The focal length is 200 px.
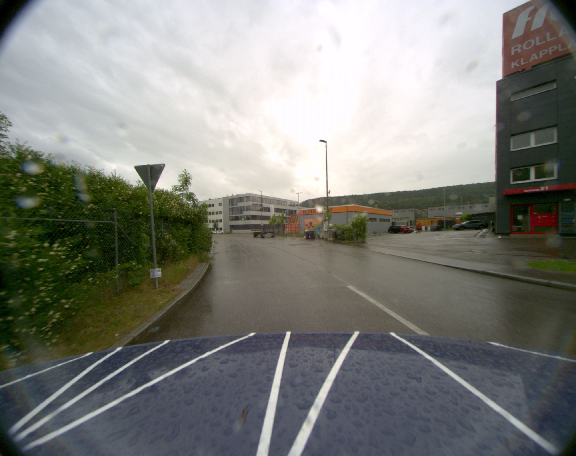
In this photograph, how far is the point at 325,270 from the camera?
7.69 m

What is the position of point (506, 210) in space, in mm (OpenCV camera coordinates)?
(16896, -1518, 15703)

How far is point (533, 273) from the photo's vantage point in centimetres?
567

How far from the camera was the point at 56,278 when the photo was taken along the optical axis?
3.04 metres

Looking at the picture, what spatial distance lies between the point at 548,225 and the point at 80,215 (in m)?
25.0

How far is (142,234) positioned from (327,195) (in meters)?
17.2

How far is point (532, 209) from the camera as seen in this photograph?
49.1ft

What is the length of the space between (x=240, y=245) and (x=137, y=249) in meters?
15.0

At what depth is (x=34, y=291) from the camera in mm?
2409

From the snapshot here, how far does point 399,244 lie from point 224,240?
2462 centimetres

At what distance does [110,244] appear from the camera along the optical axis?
4735 mm

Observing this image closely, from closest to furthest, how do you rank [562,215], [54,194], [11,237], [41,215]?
[11,237]
[41,215]
[54,194]
[562,215]

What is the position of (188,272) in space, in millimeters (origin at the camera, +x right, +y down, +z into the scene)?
(-3524, 1460, 7068)

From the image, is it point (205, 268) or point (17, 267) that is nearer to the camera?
point (17, 267)

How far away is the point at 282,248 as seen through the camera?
1630cm

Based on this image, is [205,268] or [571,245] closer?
[205,268]

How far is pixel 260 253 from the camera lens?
13907 mm

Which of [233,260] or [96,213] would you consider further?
[233,260]

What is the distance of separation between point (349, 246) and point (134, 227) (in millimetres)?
13695

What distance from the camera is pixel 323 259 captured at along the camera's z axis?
33.4 ft

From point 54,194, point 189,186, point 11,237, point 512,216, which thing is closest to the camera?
point 11,237

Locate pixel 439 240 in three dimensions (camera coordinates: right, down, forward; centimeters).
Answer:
(1240, 87, 1664)

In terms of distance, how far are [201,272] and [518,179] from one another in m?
27.7
